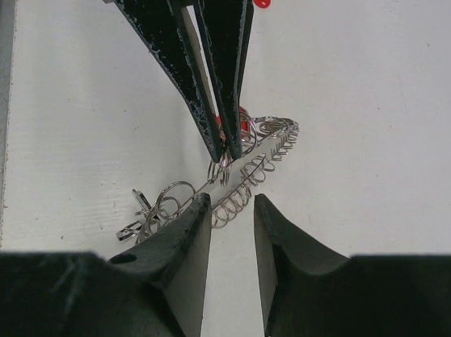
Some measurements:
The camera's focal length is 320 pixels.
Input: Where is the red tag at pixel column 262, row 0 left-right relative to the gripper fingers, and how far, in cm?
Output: 3.2cm to the right
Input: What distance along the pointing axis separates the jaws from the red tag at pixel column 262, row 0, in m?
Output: roughly 0.306m
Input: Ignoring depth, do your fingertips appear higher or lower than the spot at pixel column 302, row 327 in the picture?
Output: higher
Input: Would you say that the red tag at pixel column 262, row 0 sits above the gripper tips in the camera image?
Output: yes
